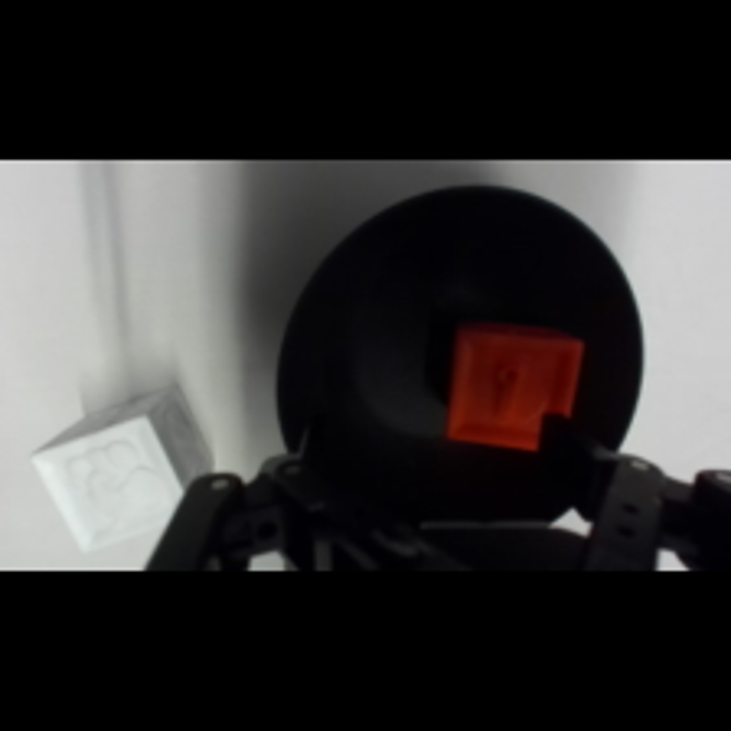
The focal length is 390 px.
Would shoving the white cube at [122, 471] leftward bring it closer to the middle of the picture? no
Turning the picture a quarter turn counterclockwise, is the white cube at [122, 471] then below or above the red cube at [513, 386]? below
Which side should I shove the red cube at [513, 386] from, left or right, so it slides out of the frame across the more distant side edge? right
